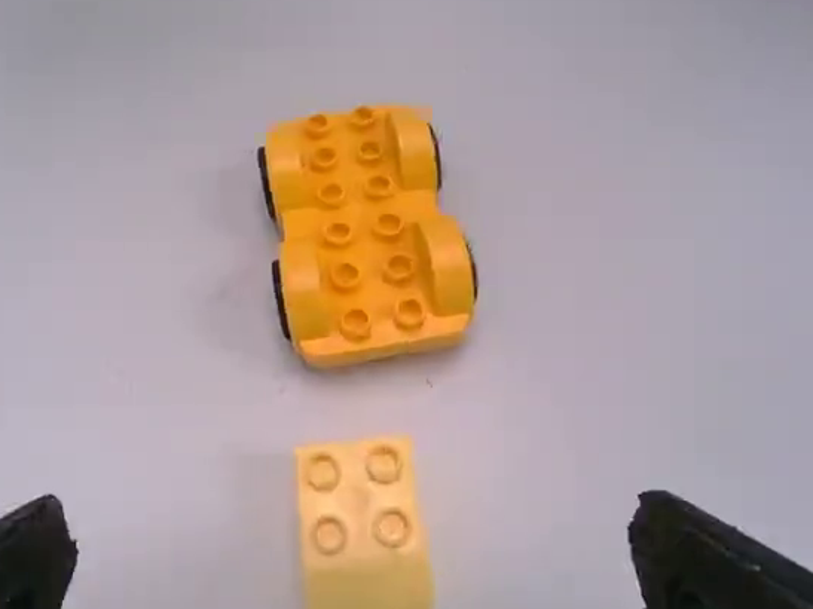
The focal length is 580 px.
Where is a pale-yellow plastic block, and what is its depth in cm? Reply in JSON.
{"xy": [366, 550], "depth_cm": 14.5}
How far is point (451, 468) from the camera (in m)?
0.173
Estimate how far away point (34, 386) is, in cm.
19.2
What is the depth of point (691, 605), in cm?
8.2
